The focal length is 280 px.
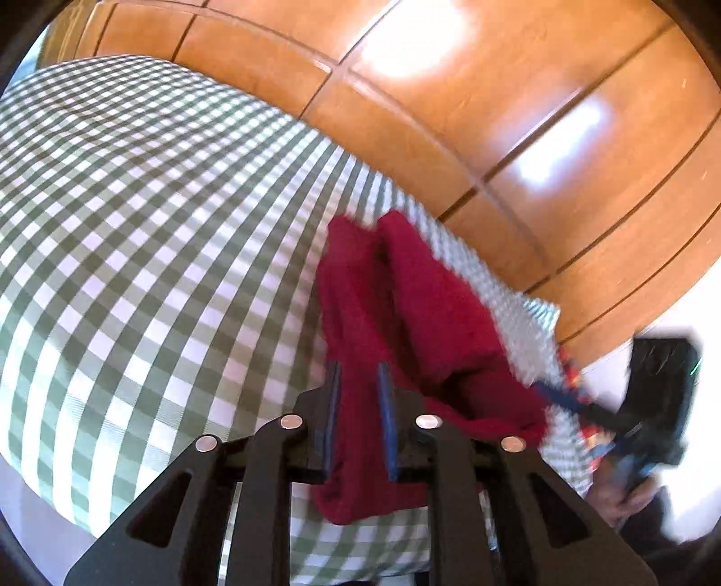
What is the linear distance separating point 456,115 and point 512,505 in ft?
2.055

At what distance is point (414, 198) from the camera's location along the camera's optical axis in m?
0.608

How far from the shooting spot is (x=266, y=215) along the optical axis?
0.260m

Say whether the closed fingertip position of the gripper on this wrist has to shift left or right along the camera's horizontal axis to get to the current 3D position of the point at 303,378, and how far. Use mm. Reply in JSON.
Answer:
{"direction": "left", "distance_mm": 40}

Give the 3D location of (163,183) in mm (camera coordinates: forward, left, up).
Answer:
(193, 182, 110)

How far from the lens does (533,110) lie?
41.3 centimetres

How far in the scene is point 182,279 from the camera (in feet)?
0.549

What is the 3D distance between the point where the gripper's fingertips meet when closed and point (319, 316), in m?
0.111

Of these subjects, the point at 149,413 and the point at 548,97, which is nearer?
the point at 149,413

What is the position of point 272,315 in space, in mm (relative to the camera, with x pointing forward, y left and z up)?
(204, 66, -9)

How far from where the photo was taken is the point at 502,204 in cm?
59.0

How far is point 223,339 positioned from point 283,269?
90mm

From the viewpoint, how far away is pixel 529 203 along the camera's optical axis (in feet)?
1.882

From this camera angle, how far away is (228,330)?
0.172 m

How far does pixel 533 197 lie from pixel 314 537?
74.9 centimetres

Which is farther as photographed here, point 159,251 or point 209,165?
point 209,165

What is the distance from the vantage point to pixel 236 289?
0.637ft

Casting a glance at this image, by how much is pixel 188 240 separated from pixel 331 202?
0.688ft

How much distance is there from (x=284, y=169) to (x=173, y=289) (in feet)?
0.782

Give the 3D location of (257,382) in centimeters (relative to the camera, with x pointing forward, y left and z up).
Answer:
(16.6, 6.7, -5.1)

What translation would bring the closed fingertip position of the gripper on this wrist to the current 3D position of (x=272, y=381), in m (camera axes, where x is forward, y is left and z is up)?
(0.043, 0.058, -0.017)

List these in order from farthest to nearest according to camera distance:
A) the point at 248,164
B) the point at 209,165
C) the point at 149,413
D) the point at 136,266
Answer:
the point at 248,164 → the point at 209,165 → the point at 136,266 → the point at 149,413

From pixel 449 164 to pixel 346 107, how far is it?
25.4 centimetres

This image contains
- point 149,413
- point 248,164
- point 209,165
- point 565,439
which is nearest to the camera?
point 149,413

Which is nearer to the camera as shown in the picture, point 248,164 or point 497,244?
point 248,164

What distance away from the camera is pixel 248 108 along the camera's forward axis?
1.183 ft

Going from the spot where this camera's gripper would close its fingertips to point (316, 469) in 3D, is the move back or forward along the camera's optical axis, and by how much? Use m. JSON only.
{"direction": "back", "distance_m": 0.069}
